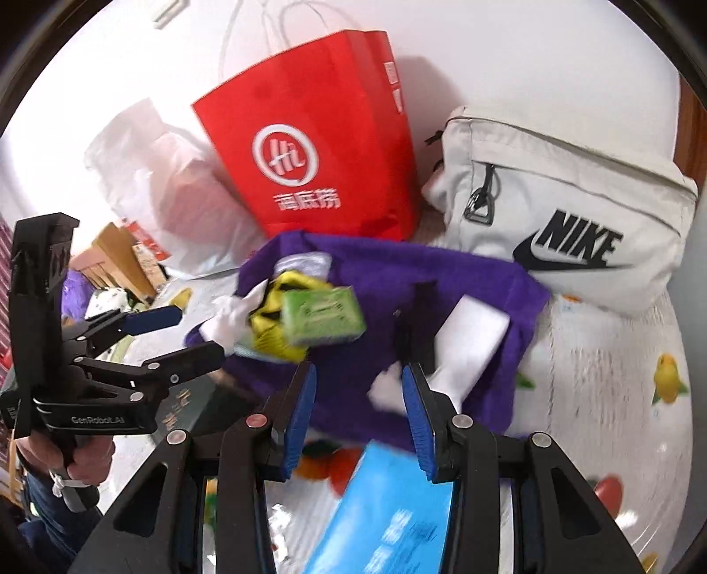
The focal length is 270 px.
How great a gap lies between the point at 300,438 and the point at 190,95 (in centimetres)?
55.3

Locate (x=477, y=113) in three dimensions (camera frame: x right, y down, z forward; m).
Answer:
(0.119, -0.189, 0.207)

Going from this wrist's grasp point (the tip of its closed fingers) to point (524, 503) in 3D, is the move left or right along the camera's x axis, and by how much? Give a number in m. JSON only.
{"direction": "right", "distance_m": 0.046}

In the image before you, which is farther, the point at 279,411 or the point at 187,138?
the point at 187,138

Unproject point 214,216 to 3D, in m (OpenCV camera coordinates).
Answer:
(-0.222, -0.129, 0.361)

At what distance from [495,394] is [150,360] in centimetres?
24.0

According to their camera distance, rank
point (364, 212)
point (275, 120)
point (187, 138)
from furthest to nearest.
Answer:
point (187, 138) → point (364, 212) → point (275, 120)

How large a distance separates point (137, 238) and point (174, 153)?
0.156 m

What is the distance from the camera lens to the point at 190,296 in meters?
0.423

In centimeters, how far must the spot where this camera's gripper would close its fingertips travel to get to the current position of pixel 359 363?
13.9

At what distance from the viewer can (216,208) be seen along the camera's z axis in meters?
0.360

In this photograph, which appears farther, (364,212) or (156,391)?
(364,212)

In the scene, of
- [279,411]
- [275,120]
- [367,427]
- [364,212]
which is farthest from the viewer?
[364,212]

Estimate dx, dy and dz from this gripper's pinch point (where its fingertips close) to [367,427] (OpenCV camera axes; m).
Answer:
(0.006, 0.063, 0.069)

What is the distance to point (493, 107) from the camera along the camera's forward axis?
20.2cm

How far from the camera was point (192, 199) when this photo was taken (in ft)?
1.080

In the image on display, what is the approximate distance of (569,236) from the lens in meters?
0.198

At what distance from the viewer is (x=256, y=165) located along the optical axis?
294 mm

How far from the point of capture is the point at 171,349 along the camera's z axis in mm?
356

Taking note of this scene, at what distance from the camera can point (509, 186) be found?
0.219m

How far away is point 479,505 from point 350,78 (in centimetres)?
28.3

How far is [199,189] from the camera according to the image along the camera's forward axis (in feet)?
1.107

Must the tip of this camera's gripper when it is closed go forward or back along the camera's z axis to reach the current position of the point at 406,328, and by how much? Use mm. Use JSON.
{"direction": "forward", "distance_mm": 125}

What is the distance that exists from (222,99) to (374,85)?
0.175 meters

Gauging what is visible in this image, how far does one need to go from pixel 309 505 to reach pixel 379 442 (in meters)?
0.104

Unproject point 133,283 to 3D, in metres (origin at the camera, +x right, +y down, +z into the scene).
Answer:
(-0.818, -0.062, 0.734)

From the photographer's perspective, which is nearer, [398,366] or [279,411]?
[279,411]
